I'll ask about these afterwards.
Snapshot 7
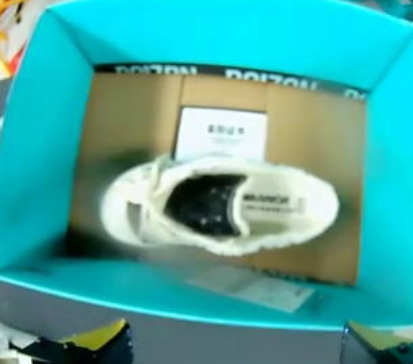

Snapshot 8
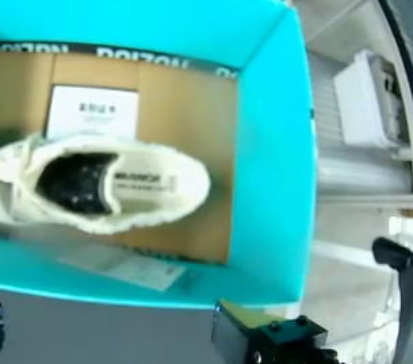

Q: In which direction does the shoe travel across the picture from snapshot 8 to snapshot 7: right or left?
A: Right
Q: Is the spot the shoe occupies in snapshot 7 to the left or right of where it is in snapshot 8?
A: Right
